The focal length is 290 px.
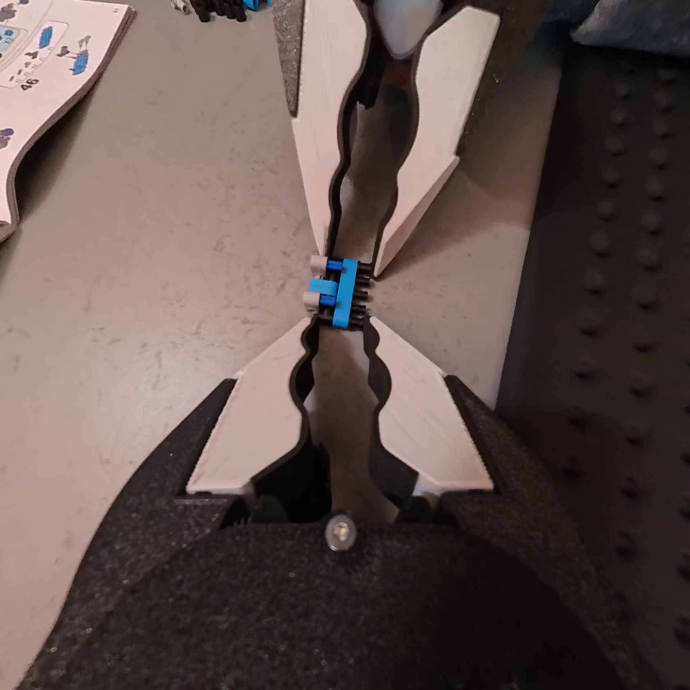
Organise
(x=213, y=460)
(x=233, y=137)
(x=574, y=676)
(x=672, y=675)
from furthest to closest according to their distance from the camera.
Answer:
(x=233, y=137)
(x=672, y=675)
(x=213, y=460)
(x=574, y=676)

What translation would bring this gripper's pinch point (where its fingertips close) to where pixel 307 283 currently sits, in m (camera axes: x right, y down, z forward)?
(-0.021, -0.020, 0.009)

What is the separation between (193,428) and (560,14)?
0.287 metres

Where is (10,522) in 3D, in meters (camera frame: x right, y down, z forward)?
(-0.151, 0.080, 0.131)

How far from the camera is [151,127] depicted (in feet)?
0.608

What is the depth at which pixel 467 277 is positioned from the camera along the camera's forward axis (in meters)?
0.163

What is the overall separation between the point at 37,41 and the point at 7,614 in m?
0.337

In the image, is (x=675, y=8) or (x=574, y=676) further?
(x=675, y=8)

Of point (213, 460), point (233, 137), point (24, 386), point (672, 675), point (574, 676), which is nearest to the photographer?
point (574, 676)

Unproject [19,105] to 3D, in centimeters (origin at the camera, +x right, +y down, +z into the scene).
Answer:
(-19.6, -14.4, 17.5)

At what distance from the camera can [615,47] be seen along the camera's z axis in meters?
0.177

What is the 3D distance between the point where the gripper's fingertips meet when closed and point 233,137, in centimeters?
14.1

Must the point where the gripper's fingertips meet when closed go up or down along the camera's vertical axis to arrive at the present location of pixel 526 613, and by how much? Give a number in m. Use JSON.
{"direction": "down", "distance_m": 0.054}

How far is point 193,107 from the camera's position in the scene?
0.621 ft

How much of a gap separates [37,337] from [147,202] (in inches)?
3.70

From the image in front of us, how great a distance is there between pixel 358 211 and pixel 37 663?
7.41 inches

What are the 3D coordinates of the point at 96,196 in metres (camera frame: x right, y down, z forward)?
(-0.148, -0.088, 0.172)

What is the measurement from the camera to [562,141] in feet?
0.567

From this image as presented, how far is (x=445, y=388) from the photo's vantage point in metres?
0.089

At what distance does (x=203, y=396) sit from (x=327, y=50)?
6.11 inches

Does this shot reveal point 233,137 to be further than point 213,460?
Yes

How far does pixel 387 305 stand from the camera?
158 millimetres

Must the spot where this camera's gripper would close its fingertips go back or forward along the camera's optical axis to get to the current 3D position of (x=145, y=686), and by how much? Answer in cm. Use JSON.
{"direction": "back", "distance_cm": 11.6}

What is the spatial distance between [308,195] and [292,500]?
5.61 inches

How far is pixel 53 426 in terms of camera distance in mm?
141

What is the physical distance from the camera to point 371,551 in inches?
1.94
